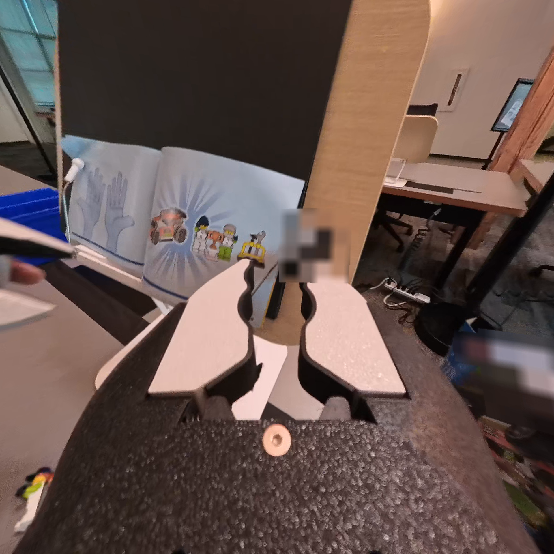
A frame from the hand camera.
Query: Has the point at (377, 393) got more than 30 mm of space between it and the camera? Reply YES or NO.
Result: YES
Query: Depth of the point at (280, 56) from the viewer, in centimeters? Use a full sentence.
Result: The distance between the lens and the point at (280, 56) is 14.4 cm.
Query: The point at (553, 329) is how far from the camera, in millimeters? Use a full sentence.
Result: The point at (553, 329) lies at roughly 1329 mm from the camera.
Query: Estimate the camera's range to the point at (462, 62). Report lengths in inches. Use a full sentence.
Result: The estimated depth of the point at (462, 62) from the camera is 176.1 in.
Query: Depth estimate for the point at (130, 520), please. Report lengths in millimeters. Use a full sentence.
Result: The distance between the lens and the point at (130, 520) is 39 mm.
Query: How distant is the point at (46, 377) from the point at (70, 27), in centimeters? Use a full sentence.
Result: The vector from the point at (70, 27) to the point at (46, 377) has a length of 39.7 cm.
